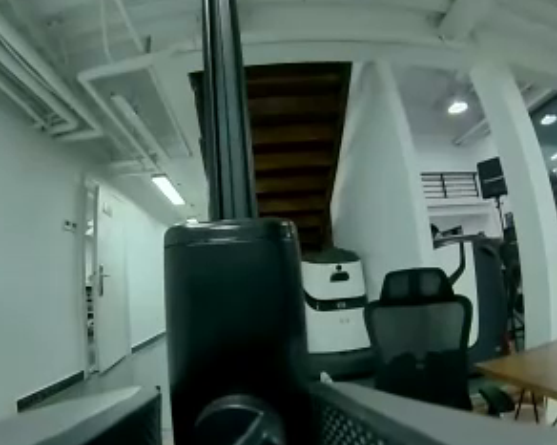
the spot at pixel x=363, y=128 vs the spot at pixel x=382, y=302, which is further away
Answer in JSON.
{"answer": "spot at pixel x=363, y=128"}
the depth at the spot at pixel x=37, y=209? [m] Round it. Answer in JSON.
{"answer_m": 1.8}
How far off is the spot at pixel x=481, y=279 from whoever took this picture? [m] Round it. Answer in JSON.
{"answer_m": 1.9}
